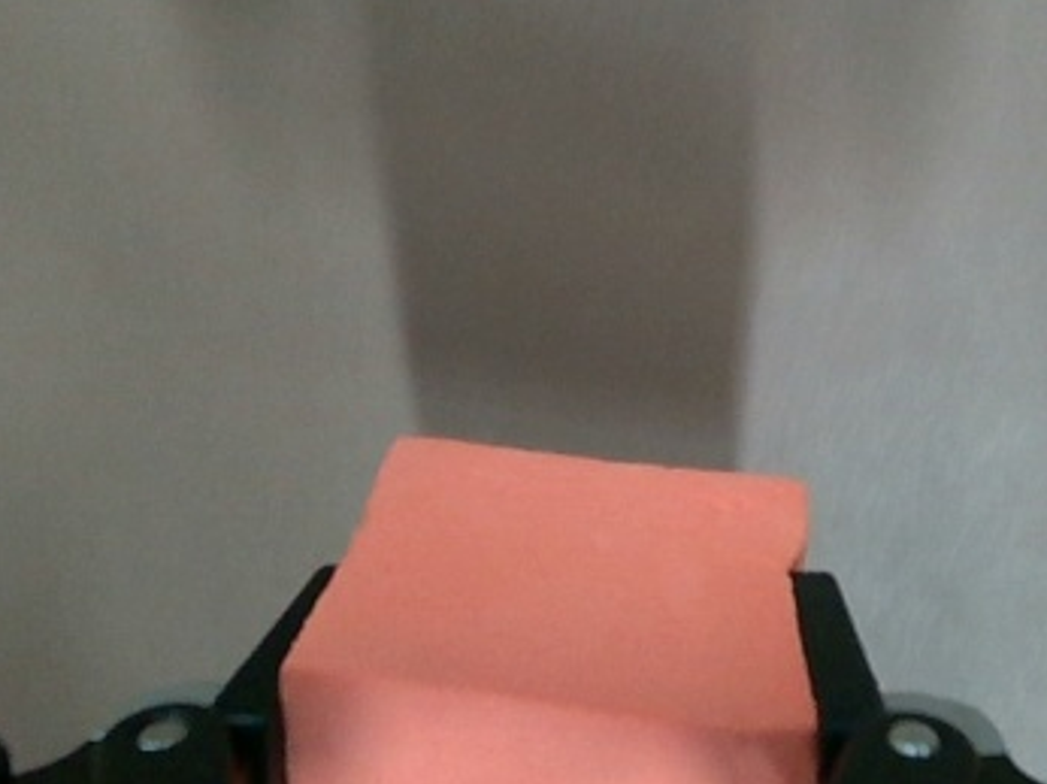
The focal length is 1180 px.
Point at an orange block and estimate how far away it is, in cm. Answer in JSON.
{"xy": [549, 694], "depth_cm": 11.8}
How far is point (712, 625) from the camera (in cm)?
13.2
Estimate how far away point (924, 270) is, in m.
0.221
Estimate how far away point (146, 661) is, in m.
0.262
